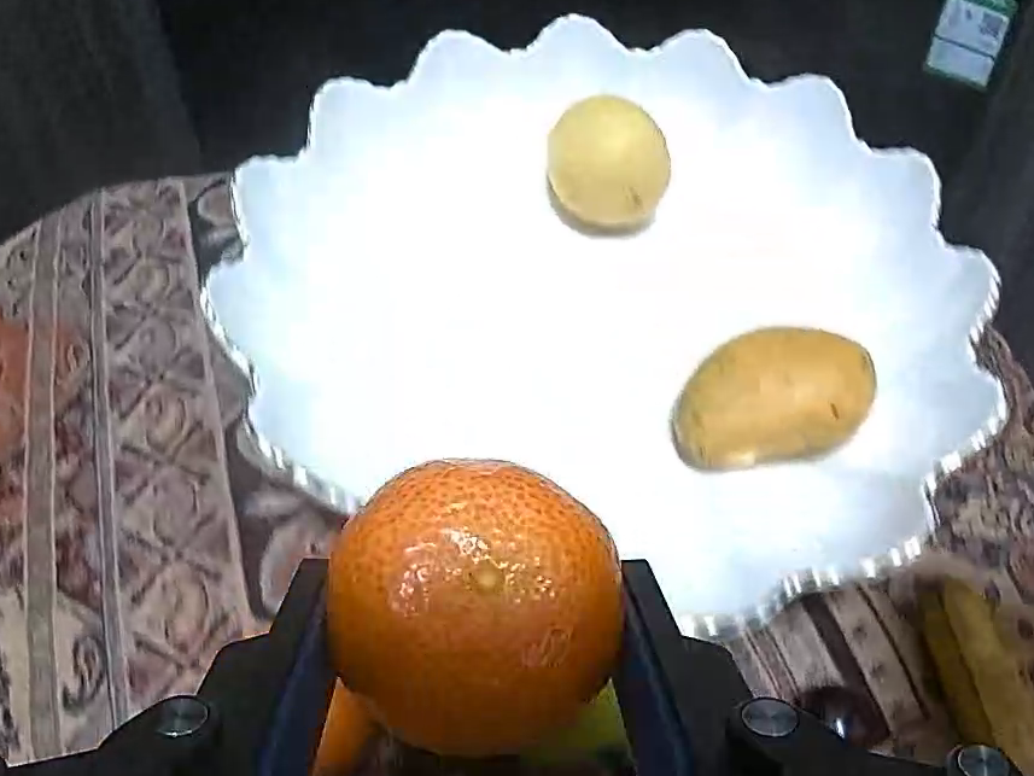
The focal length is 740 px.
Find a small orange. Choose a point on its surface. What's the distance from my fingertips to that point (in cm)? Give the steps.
Where the fingertips would meet: at (469, 582), depth ≈ 13.1 cm
Small orange: at (471, 584), depth ≈ 9.4 cm
Forward = object depth − fingertip depth = 9.4 − 13.1 = -3.7 cm
Right of the fingertips ≈ 0.0 cm
Down from the fingertips ≈ -1.0 cm
Distance = √(forward² + right² + down²) = √((-3.7)² + 0.0² + (-1.0)²) = 3.8 cm
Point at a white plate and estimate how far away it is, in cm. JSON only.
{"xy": [410, 307], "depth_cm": 29.6}
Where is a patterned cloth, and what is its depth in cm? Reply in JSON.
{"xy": [42, 514], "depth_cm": 26.0}
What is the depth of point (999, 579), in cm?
22.3
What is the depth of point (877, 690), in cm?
20.8
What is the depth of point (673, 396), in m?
0.27
